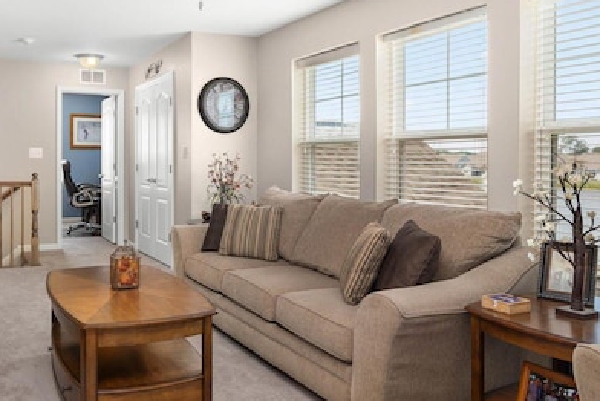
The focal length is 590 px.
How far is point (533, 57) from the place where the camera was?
11.2 feet

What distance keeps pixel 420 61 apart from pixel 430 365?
7.96 feet

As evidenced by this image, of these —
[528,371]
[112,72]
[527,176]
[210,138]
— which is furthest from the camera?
[112,72]

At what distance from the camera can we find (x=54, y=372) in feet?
9.30

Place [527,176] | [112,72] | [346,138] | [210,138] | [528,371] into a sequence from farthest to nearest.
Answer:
[112,72] > [210,138] > [346,138] > [527,176] > [528,371]

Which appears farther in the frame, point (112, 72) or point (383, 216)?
point (112, 72)

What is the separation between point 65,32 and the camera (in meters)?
5.65

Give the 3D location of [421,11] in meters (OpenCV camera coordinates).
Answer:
(0.79, -1.24, 4.06)

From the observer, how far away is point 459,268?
2.76m

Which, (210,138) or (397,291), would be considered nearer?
(397,291)

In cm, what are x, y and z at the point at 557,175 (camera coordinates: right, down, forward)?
(96, -9, 234)

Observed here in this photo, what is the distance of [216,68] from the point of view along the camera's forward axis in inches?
228

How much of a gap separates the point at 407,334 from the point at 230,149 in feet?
12.6

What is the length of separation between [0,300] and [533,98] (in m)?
4.11

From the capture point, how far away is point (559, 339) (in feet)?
6.46

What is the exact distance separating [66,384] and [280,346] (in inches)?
41.8

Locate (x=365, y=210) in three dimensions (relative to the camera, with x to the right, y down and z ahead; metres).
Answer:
(0.38, 0.06, 3.61)

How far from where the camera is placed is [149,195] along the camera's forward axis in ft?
22.3

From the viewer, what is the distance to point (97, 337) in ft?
7.35

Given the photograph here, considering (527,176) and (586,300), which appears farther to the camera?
(527,176)

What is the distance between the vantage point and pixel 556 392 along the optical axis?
2115mm

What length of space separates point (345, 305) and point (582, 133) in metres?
1.53

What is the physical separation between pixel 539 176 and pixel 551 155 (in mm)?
128
